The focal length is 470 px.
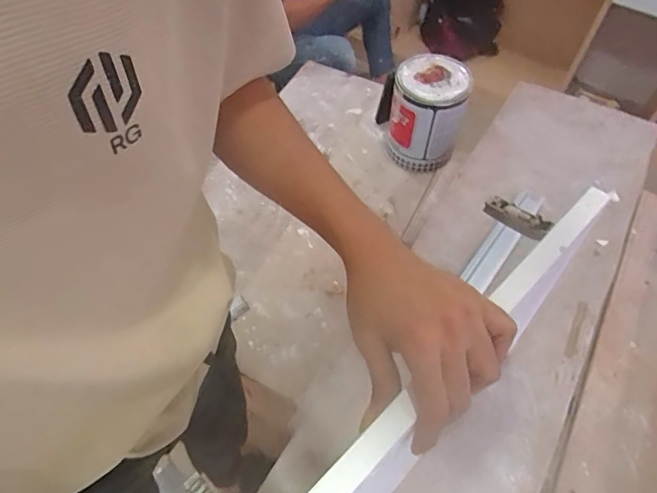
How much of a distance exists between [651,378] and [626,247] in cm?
24.3

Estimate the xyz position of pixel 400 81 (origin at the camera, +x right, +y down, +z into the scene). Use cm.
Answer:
(15.4, -35.4, 100.6)

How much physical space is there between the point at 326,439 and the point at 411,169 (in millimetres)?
719

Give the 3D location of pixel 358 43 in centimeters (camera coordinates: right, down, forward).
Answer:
(13.9, -93.2, 215.8)

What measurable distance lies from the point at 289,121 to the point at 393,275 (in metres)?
0.190

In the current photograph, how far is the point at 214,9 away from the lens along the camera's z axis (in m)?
0.314

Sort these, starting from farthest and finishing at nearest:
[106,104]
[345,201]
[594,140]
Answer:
[594,140], [345,201], [106,104]

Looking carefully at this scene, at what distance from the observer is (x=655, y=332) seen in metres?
0.734

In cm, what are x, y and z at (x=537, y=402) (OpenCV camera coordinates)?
(30.2, 22.5, 68.9)

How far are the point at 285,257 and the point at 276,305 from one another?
4.66 inches

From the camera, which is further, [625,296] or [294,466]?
[625,296]

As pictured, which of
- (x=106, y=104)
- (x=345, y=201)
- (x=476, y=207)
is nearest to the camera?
(x=106, y=104)

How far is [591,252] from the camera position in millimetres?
858

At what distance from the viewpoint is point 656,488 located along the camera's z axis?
55.7 cm

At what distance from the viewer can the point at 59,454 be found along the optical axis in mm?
335

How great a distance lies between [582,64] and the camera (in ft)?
6.723

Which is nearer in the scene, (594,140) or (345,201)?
(345,201)

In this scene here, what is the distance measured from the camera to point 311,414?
666 millimetres

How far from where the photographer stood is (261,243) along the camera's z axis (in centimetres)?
103.4

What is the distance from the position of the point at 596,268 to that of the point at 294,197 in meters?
0.643

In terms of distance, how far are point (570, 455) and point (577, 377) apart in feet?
0.373

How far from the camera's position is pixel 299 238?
3.400 ft

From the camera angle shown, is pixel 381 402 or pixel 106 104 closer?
pixel 106 104
